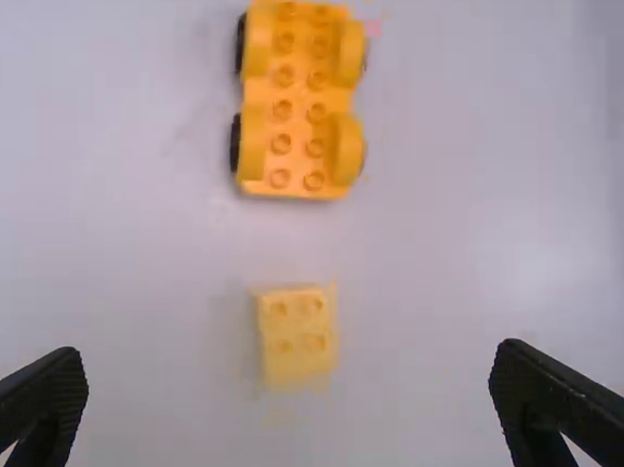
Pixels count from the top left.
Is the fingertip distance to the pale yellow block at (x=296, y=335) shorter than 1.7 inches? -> No
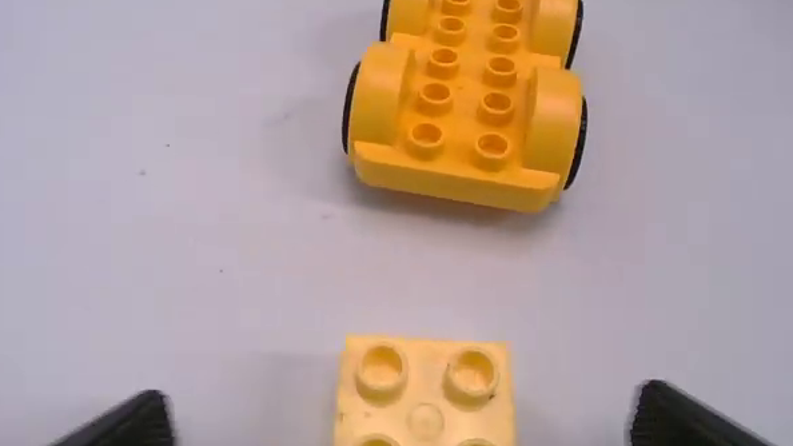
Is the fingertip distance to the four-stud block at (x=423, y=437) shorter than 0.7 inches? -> Yes
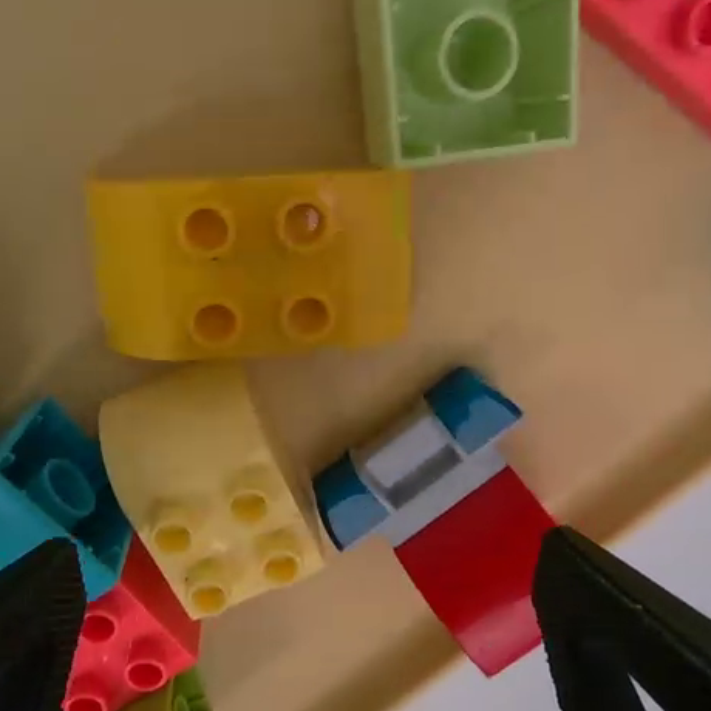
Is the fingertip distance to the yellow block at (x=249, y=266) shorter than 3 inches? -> Yes
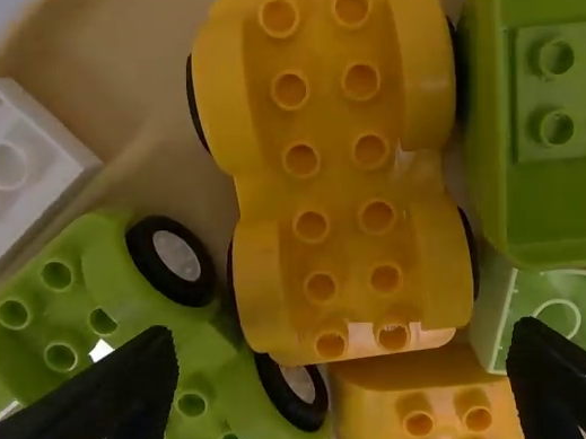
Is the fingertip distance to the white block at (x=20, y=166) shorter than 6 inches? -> Yes
